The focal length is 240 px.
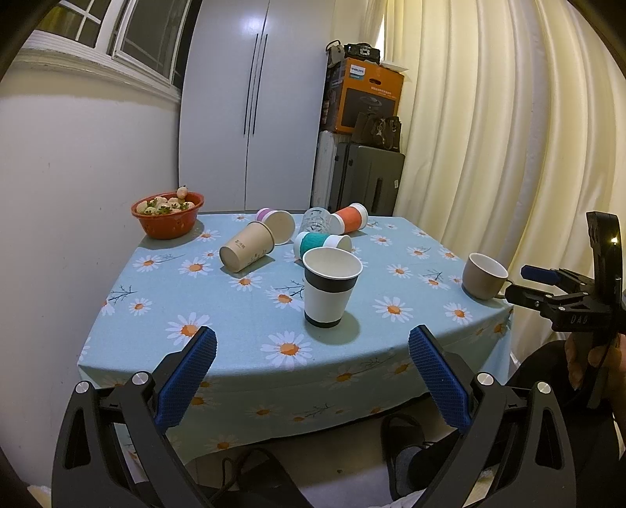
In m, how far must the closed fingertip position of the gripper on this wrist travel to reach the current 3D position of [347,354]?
0.176

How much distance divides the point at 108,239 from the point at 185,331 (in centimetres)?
70.0

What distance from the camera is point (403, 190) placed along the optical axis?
1392 mm

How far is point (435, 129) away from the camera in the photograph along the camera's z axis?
3.605ft

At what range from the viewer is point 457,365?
0.074 metres

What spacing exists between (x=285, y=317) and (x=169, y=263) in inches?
10.00

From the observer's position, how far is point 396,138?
1.306 meters

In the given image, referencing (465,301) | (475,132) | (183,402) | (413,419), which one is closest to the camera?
(183,402)

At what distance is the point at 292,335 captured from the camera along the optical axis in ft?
0.987

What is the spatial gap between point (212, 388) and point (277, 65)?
5.950 feet

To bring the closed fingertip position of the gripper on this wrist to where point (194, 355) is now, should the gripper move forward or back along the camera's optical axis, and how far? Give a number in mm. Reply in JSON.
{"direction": "back", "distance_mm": 45}

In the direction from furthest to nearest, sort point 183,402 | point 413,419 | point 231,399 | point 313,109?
point 313,109, point 413,419, point 231,399, point 183,402

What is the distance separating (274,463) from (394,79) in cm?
198.8

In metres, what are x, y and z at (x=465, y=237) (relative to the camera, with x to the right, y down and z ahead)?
(0.753, -0.122, 1.035)

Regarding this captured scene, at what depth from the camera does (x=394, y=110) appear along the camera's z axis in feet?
4.427

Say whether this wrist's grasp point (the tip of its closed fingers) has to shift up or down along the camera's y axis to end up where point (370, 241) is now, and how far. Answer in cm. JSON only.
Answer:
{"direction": "up", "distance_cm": 8.4}

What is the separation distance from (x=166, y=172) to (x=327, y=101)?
3.961 feet

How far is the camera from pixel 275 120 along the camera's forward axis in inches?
57.81

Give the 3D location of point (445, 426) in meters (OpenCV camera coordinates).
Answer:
(0.399, 0.503, 0.524)

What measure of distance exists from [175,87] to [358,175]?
1.359 m

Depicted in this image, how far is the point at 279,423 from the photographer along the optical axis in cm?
32.3

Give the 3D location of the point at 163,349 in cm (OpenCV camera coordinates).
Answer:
(-18.4, 10.8, 24.0)

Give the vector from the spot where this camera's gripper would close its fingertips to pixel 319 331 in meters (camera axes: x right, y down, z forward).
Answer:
(0.008, 0.058, 0.183)

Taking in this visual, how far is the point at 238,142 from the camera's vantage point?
147.8cm

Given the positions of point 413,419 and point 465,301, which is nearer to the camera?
point 465,301

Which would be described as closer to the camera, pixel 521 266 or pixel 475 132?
pixel 521 266

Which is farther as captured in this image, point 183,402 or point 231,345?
point 231,345
